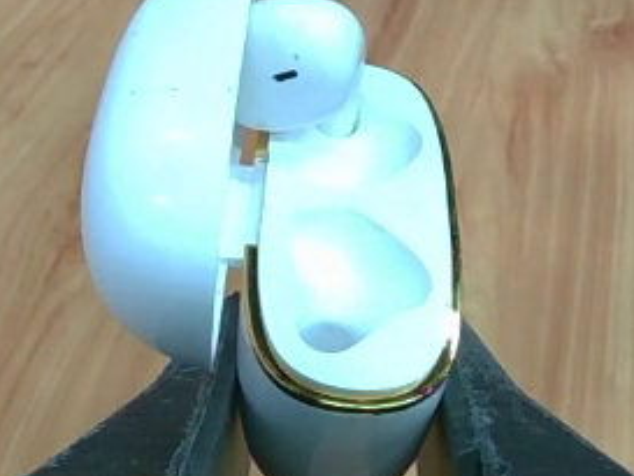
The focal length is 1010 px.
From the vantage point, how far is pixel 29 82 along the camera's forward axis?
1.866 ft

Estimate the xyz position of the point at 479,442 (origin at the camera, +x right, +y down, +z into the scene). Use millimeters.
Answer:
(15, 19, 94)

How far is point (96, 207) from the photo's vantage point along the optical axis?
3.71 inches

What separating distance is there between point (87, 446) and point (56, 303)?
39.8 centimetres

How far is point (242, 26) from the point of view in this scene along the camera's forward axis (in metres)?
0.104

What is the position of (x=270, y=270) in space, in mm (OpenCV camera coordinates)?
(-5, 3, 103)

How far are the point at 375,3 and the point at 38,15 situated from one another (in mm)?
205

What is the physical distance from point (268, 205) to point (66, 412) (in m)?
0.361

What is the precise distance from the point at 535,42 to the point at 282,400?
1.790 feet

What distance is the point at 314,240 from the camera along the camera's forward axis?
10.6 cm

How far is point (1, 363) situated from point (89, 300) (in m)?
0.049

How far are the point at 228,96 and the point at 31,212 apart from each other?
43.3 cm

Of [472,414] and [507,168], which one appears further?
[507,168]

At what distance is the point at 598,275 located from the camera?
500 mm

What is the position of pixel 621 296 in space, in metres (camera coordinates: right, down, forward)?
(0.150, 0.028, 0.492)

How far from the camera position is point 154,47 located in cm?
10.1

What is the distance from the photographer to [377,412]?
0.096 metres

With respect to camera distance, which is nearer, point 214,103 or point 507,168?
point 214,103

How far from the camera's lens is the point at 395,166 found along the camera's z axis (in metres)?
0.112

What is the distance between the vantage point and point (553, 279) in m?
0.498
